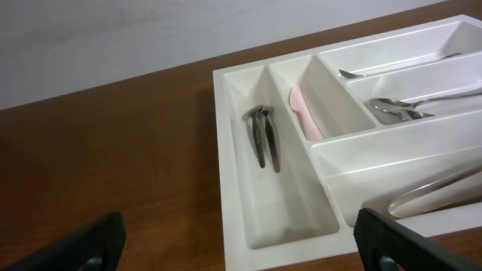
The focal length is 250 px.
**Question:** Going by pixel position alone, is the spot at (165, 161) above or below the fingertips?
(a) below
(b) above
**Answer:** (b) above

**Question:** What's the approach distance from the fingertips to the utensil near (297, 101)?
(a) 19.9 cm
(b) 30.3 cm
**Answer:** (b) 30.3 cm

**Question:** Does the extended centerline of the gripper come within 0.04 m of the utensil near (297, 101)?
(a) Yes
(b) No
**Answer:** (b) No

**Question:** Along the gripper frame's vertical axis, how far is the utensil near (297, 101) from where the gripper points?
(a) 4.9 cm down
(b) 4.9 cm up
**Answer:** (a) 4.9 cm down

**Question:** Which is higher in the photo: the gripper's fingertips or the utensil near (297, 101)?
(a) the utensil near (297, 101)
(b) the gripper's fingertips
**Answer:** (a) the utensil near (297, 101)

